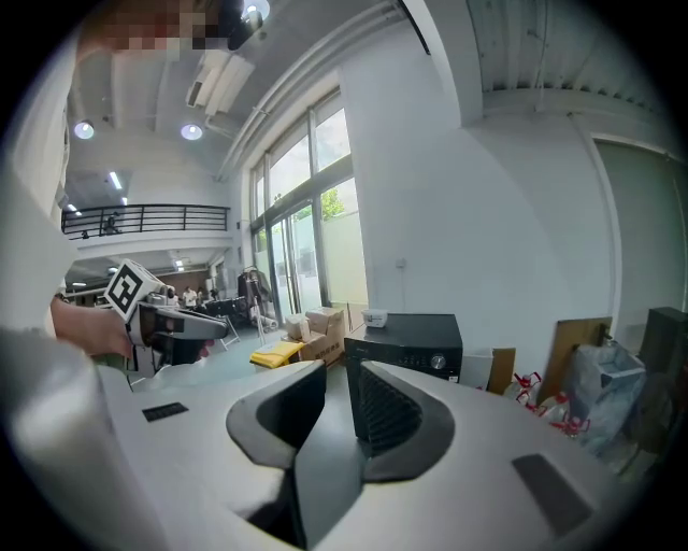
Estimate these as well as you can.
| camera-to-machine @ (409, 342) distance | 2.3 ft |
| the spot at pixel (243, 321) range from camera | 12.6 ft |
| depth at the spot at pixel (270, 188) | 10.8 ft |
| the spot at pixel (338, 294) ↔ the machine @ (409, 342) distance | 5.6 ft |
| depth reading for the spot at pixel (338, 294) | 7.8 ft |
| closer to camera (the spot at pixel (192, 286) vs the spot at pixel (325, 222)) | the spot at pixel (325, 222) |
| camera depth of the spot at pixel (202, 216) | 11.9 ft |
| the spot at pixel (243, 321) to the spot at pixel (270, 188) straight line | 11.2 ft |
